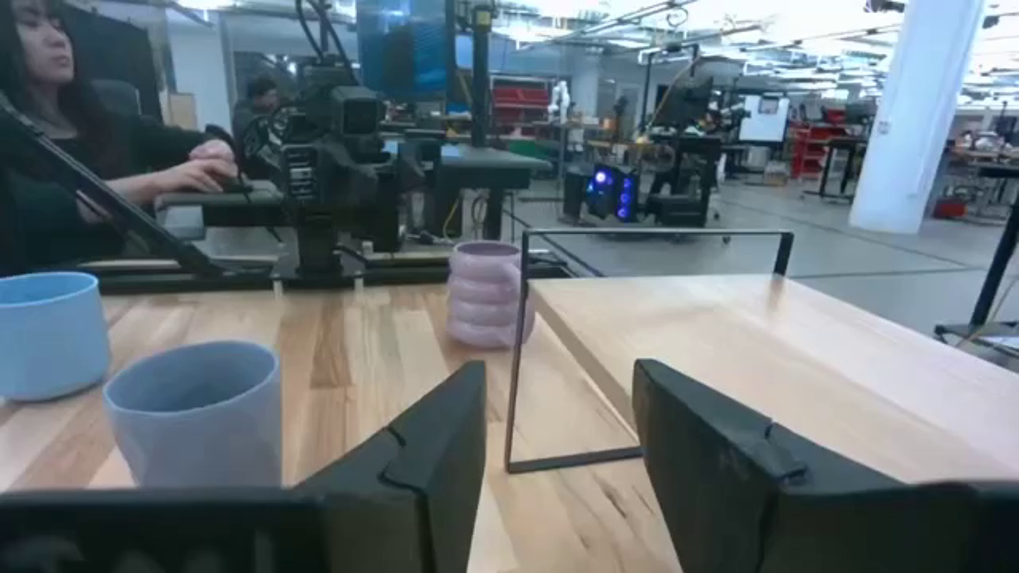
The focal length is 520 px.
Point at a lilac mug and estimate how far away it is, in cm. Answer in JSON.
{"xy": [486, 260], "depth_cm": 53.5}
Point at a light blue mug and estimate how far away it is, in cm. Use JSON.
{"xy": [54, 339], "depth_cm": 41.5}
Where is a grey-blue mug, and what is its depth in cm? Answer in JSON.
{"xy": [214, 427], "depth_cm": 27.0}
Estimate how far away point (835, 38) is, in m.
5.393
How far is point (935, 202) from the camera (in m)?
5.721
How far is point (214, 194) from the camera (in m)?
1.004
